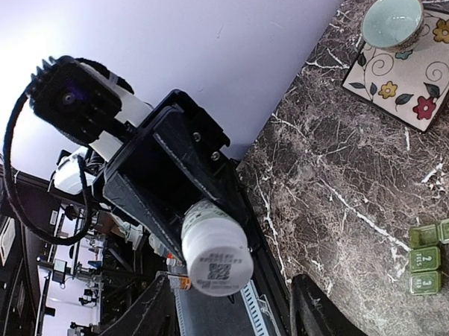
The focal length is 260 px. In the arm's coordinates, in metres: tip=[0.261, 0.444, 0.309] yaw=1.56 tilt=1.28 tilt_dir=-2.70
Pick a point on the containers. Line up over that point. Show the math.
Containers: at (426, 261)
Going straight down, the gripper lands at: (232, 287)
Offset right in the image ≈ 0.007 m
Offset up in the image ≈ 0.013 m
Image right, in the arm's axes = (cos(yaw), sin(yaw)) = (cos(1.56), sin(1.56)) = (0.011, 1.000)
Image up, in the arm's axes = (-sin(yaw), cos(yaw)) = (-1.000, 0.011)
Move = offset right × image right + offset up × image up = 0.007 × (0.011, 1.000) + 0.013 × (-1.000, 0.011) = (-0.013, 0.007) m
Target = tip + move = (0.261, 0.444) + (-0.013, 0.007) = (0.248, 0.451) m
Distance to move = √((-0.013)² + 0.007²) = 0.015 m
Lined up to begin with (within 0.02 m)? 0.015 < 0.02, so yes
